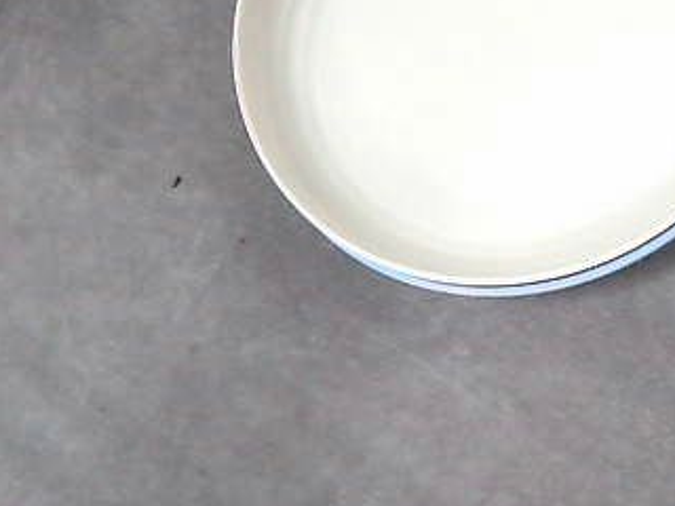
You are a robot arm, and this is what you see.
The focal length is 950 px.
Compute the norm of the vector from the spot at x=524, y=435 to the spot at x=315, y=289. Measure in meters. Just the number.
0.102

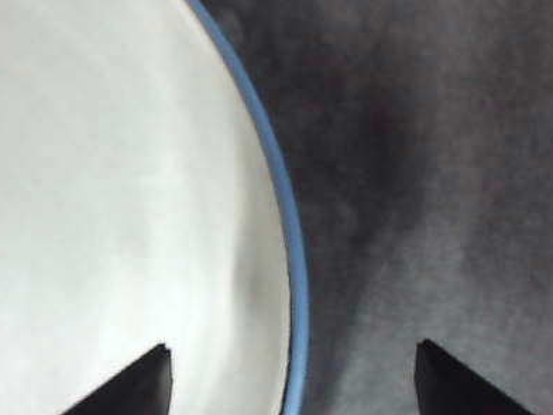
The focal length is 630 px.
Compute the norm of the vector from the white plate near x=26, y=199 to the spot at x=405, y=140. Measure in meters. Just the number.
0.096

